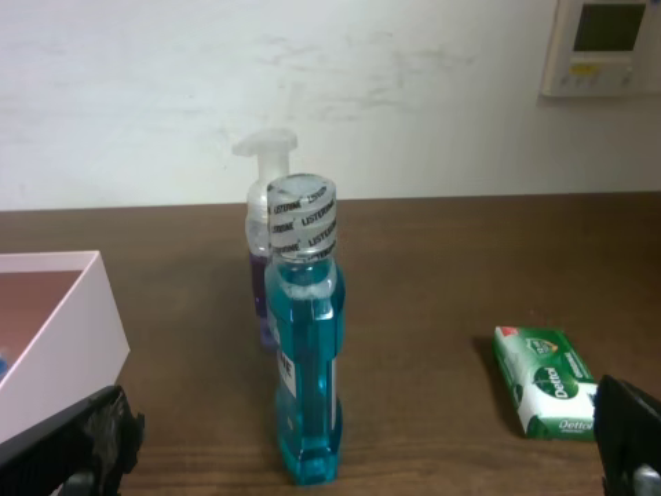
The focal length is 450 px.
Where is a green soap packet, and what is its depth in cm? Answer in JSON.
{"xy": [551, 385], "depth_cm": 28.9}
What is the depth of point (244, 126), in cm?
58.0
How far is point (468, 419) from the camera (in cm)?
30.3
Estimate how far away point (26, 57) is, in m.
0.515
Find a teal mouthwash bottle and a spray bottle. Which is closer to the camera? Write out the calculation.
Teal mouthwash bottle: at (303, 274), depth: about 20.4 cm
Spray bottle: at (270, 143), depth: about 55.6 cm
Depths: 20.4 < 55.6
Closer: teal mouthwash bottle
